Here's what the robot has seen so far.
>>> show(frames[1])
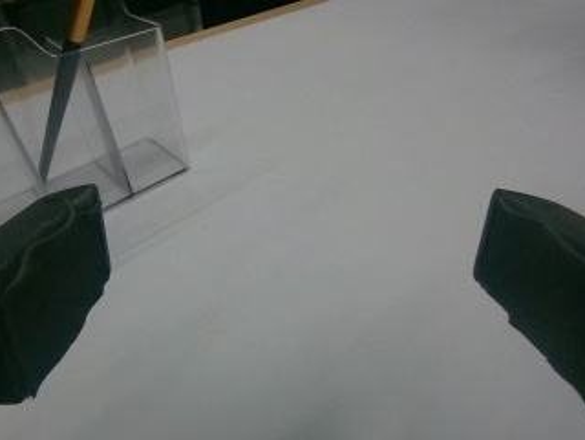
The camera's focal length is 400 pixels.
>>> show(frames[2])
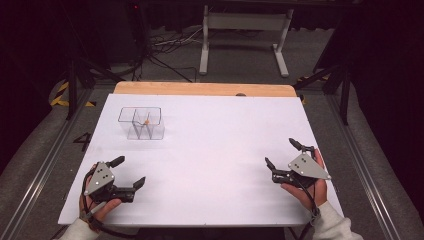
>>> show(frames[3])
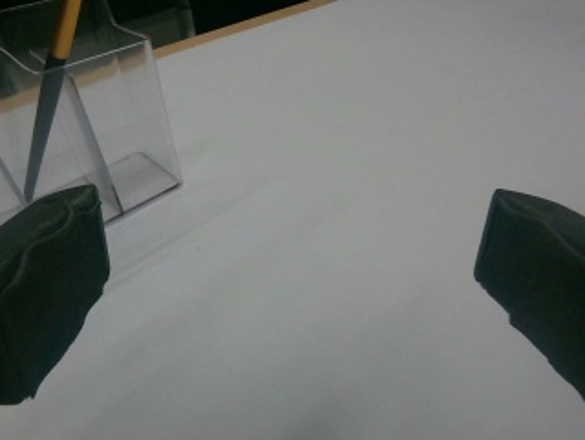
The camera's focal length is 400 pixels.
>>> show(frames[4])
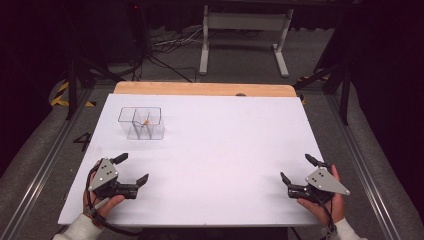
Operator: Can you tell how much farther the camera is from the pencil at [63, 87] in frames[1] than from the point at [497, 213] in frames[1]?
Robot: I'd say 96 millimetres.
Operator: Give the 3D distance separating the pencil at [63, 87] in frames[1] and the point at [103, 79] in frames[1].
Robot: It comes to 20 millimetres.
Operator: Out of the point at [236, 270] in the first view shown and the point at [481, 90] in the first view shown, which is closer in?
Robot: The point at [236, 270] in the first view shown is the nearer one.
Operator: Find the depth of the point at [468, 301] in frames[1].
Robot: About 172 millimetres.
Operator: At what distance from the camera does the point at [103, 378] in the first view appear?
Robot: Depth: 147 millimetres.
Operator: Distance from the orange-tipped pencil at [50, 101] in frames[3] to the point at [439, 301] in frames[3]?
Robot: About 192 millimetres.
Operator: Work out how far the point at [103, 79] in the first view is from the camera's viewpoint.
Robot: I'd estimate 190 millimetres.
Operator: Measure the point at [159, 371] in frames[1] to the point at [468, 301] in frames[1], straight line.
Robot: Somewhere around 129 millimetres.
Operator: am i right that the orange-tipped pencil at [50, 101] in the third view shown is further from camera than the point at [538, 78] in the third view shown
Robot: no
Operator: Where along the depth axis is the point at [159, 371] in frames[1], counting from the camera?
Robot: The camera is 149 millimetres from the point at [159, 371] in frames[1].
